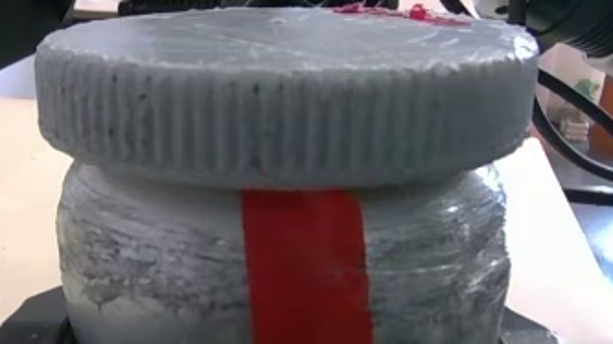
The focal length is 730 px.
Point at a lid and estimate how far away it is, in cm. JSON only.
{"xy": [286, 92], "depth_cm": 5.6}
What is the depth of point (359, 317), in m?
0.061
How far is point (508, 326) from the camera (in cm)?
7.7
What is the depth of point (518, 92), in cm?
6.2
